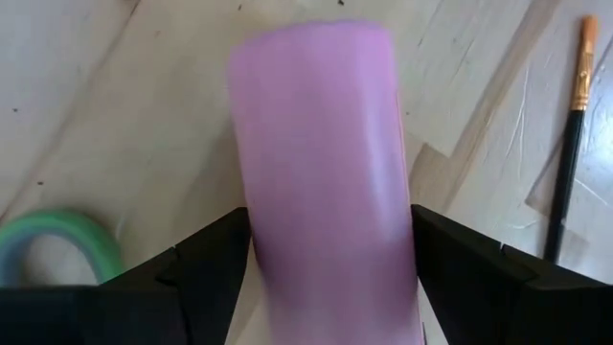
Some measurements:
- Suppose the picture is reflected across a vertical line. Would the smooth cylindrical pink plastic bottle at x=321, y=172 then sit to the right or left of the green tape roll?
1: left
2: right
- 1
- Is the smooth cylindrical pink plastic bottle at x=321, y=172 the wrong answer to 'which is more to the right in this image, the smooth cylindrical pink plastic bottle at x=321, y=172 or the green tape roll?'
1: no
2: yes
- 1
